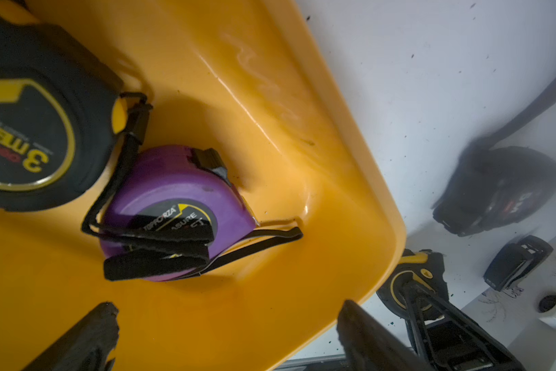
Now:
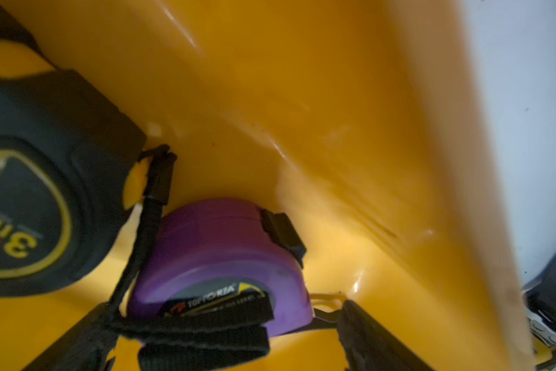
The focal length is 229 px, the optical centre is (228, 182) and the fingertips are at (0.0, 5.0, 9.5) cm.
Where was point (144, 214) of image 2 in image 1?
[125, 147]
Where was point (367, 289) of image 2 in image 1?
[314, 211]
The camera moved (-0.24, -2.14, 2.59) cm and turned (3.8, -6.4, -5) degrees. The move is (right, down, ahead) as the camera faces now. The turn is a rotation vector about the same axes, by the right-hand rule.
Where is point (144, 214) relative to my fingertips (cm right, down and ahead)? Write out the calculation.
In image 1: (125, 147)
Lens distortion: small, but non-square pixels can throw off triangulation
Depth by eye ≈ 7.8 cm
Right of the camera = (x - centre x) × depth / focal length = (144 - 228) × 7.8 / 229 = -2.9 cm
Down from the camera = (y - centre y) × depth / focal length = (214 - 182) × 7.8 / 229 = 1.1 cm
Offset = (right, down, depth) - fingertips = (-2.9, 1.1, 7.8) - (0.0, 5.0, 9.5) = (-2.9, -3.9, -1.7) cm
If I closed now, would that point be between the fingertips? no
